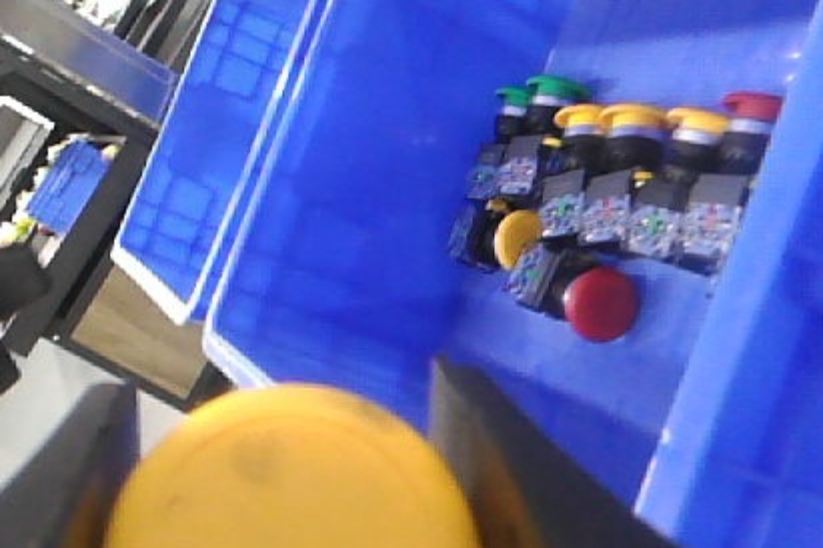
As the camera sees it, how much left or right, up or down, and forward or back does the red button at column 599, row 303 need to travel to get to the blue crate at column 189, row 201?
left by 26.6 cm; up by 4.0 cm; forward by 60.8 cm
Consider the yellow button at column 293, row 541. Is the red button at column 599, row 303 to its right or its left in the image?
right
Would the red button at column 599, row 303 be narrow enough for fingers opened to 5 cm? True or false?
true
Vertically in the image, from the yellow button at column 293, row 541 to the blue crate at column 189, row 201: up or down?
up
